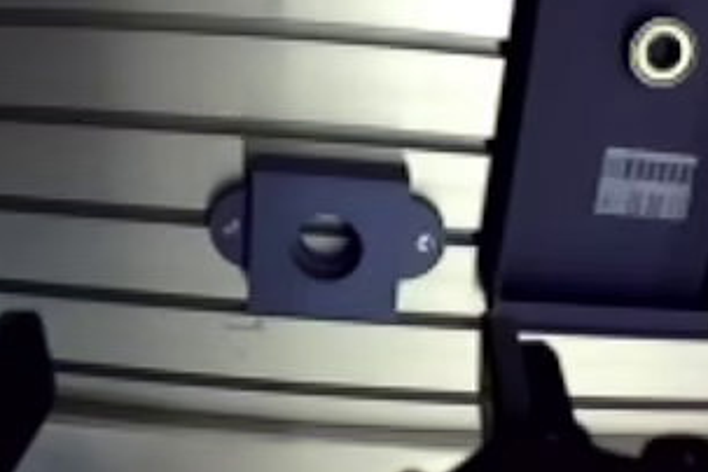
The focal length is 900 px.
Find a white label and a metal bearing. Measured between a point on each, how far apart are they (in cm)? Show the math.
White label: pixel (648, 176), depth ~ 44.4 cm
Metal bearing: pixel (664, 45), depth ~ 41.5 cm
Difference in the image plane ~ 6.2 cm
Depth difference = 44.4 - 41.5 = 2.9 cm
Straight-line distance = sqrt(difference in the image plane**2 + depth difference**2) = sqrt(6.2**2 + 2.9**2) = 6.8 cm
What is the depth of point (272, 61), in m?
0.42
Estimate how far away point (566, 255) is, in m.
0.46
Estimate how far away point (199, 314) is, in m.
0.47
